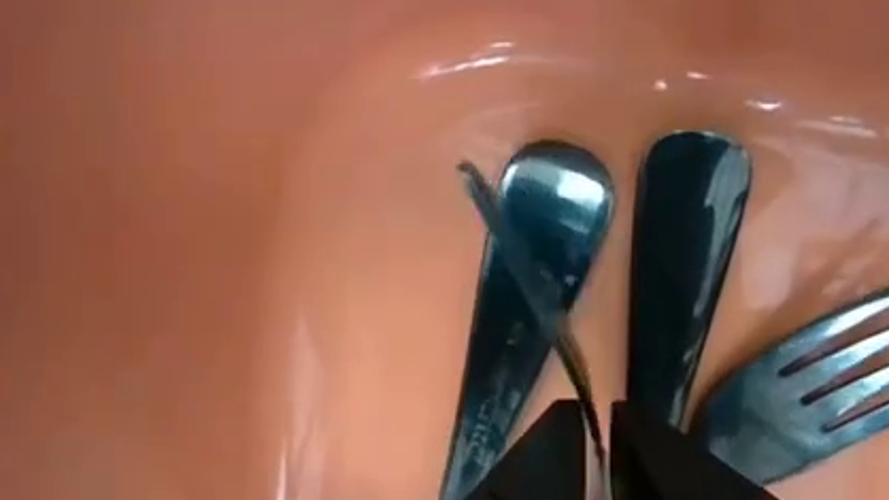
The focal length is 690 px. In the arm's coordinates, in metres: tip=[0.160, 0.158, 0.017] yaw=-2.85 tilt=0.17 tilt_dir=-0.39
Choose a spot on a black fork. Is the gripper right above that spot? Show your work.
Black fork: pixel (530, 277)
Spot straight below the gripper: (600, 393)
Gap right in the image ≈ -0.013 m
Gap up in the image ≈ 0.020 m
Image right, in the arm's axes = (cos(yaw), sin(yaw)) = (cos(-2.85), sin(-2.85)) = (-0.958, -0.287)
Image up, in the arm's axes = (-sin(yaw), cos(yaw)) = (0.287, -0.958)
Move = gap right × image right + gap up × image up = -0.013 × (-0.958, -0.287) + 0.020 × (0.287, -0.958) = (0.018, -0.015) m
Target = tip + move = (0.160, 0.158) + (0.018, -0.015) = (0.178, 0.143) m
Length of the move = √(0.018² + (-0.015)²) = 0.023 m
Lined up (within 0.02 m)? 0.023 ≥ 0.02, so no
